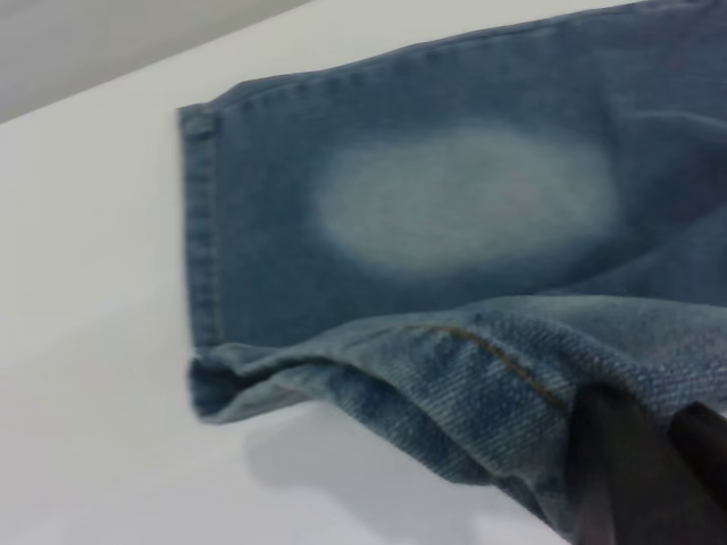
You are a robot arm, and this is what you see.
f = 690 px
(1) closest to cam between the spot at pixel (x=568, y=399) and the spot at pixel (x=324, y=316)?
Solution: spot at pixel (x=568, y=399)
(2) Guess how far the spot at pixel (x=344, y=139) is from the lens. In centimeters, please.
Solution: 42.7
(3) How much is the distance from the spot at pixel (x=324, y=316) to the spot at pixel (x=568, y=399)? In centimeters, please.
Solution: 26.8
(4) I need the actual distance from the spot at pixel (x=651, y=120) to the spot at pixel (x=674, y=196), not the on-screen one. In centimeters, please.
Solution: 5.1
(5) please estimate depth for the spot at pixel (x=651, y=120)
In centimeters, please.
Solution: 40.7
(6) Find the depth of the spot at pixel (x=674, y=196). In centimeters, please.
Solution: 38.6
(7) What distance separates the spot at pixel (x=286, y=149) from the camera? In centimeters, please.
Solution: 42.7
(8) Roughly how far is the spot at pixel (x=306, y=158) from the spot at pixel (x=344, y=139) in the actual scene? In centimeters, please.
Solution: 2.7
